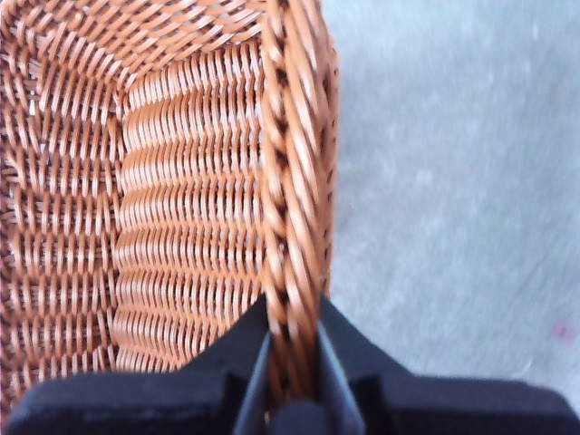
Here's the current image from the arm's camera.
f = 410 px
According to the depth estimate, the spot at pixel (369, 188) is 300 mm from the camera.
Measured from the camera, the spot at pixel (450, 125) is 289 mm away.
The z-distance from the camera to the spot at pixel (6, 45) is 212 mm.
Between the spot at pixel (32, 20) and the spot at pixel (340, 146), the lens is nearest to the spot at pixel (32, 20).
